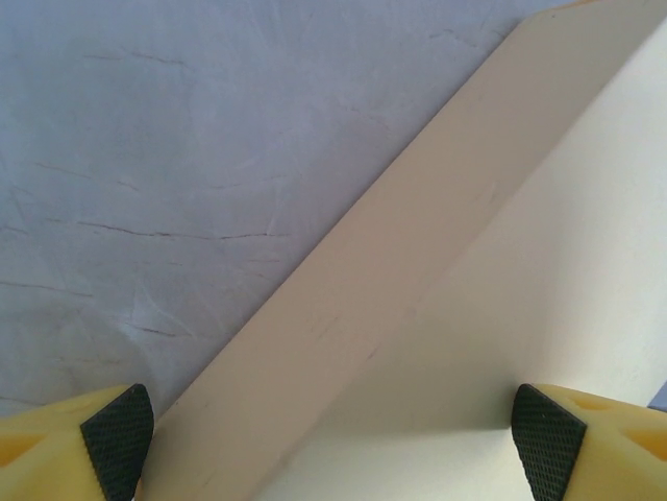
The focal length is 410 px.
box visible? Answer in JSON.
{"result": true}
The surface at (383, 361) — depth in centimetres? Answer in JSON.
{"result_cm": 7.4}
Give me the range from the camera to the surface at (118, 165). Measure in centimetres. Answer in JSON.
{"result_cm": 8.0}
